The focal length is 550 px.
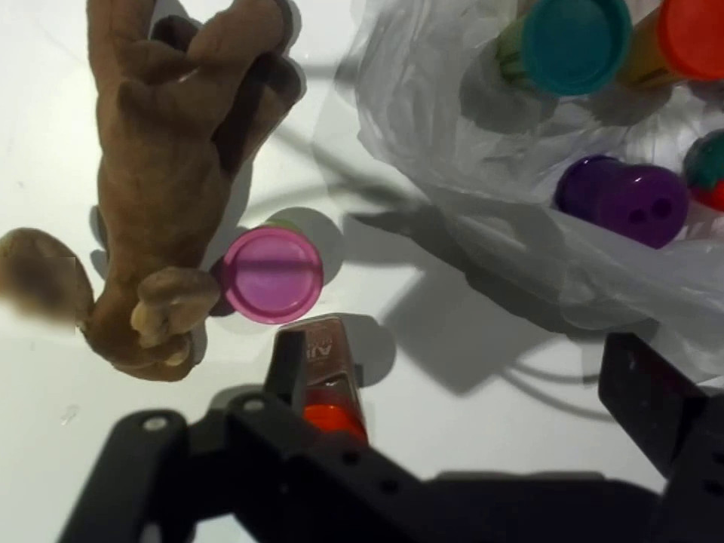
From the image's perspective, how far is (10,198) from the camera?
0.991ft

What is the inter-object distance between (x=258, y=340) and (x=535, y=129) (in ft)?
0.673

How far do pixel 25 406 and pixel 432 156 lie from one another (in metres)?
0.277

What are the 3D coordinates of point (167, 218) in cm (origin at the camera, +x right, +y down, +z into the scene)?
(-8.7, -2.4, 24.5)

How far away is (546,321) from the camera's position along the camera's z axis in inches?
14.12

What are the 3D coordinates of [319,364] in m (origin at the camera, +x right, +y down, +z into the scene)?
(-0.021, 0.046, 0.272)

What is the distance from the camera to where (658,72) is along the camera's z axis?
284mm

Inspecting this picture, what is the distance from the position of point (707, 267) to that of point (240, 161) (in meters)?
0.252

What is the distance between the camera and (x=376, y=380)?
1.173 feet

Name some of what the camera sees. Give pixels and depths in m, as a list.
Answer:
- glossy purple plastic cup (624, 199): 0.279 m
- pink-lidded tub (273, 273): 0.277 m
- teal-lidded tub (575, 44): 0.260 m
- red-lidded tub (715, 36): 0.264 m

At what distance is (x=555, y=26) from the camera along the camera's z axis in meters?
0.257

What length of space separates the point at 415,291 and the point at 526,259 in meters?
0.076

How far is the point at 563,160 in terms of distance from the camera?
0.322m

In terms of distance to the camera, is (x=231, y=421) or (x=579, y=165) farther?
(x=579, y=165)

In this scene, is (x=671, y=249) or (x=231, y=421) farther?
(x=671, y=249)

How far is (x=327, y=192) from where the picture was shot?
1.056 feet

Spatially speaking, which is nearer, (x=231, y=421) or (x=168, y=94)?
(x=231, y=421)

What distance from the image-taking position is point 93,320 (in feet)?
0.865
